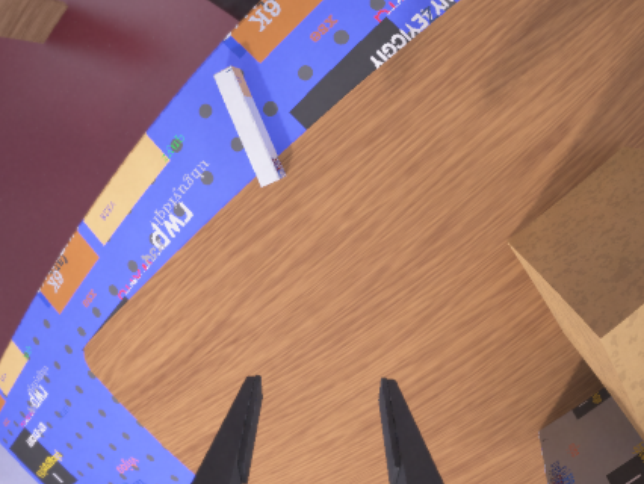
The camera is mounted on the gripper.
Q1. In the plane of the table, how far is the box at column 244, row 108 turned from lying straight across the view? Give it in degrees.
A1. 66 degrees

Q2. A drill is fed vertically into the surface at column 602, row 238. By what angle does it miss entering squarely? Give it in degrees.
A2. 90 degrees

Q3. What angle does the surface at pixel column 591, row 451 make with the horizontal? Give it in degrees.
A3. 62 degrees

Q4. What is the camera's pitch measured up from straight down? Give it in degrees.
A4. 17 degrees

